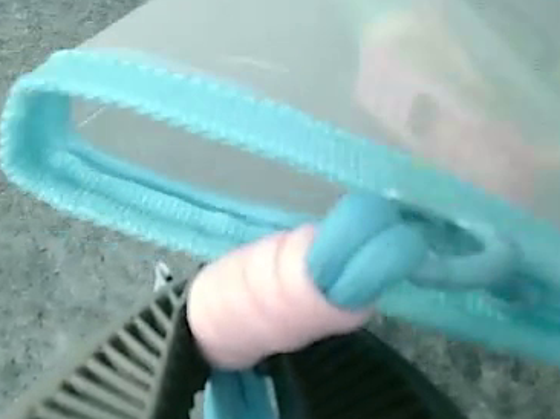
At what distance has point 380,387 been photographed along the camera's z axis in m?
0.095

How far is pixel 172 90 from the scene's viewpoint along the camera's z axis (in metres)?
0.105

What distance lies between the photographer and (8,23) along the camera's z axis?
259 mm

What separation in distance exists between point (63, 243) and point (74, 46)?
75mm

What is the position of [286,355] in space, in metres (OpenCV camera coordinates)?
(0.001, 0.022, 0.104)

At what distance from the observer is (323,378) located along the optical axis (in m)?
0.098

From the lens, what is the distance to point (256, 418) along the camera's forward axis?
121 mm

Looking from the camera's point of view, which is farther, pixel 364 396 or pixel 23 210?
pixel 23 210

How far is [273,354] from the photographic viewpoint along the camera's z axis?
108 millimetres

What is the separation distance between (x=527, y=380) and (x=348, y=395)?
116 millimetres

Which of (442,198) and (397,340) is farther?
(397,340)

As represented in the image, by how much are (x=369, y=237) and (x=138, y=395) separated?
37mm

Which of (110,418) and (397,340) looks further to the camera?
(397,340)

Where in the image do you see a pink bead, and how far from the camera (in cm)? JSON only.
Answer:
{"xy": [259, 300], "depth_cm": 9.7}

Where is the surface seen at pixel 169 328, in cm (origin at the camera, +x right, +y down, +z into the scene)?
(-1.7, 1.8, 10.7)

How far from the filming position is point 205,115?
0.335ft

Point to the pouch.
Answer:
(306, 63)

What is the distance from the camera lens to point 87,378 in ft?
0.320

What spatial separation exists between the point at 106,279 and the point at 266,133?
0.443ft
